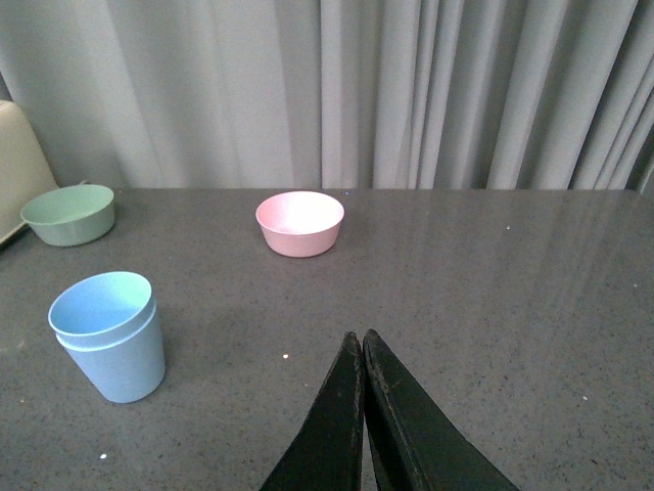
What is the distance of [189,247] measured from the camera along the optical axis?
56.8 cm

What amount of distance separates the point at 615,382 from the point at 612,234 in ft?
1.012

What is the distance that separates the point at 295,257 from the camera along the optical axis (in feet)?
1.781

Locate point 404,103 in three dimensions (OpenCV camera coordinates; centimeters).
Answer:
(11.8, -22.5, 62.3)

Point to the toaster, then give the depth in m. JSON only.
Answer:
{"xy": [17, 169], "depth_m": 0.603}

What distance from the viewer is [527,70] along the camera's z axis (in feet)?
2.008

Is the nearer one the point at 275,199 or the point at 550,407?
the point at 550,407

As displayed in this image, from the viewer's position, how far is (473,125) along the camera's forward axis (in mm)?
670

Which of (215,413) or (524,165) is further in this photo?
(524,165)

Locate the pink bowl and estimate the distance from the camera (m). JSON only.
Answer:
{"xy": [298, 221], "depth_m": 0.612}

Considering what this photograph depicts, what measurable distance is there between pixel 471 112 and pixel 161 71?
49.4 cm

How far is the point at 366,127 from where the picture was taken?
0.682m

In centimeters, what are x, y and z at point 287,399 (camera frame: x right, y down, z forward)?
(-3.5, 13.2, 36.0)

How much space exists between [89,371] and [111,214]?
13.85 inches

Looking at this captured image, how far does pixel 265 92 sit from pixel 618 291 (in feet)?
1.826

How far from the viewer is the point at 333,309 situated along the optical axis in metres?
0.460

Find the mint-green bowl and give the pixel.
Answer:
(67, 213)

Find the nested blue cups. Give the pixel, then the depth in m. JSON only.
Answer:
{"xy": [108, 331], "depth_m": 0.301}

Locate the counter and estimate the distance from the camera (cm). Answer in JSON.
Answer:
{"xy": [491, 286], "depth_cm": 49.3}

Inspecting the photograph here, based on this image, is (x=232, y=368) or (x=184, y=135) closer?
(x=232, y=368)

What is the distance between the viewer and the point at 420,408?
0.235 ft

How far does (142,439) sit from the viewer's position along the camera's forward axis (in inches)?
12.89
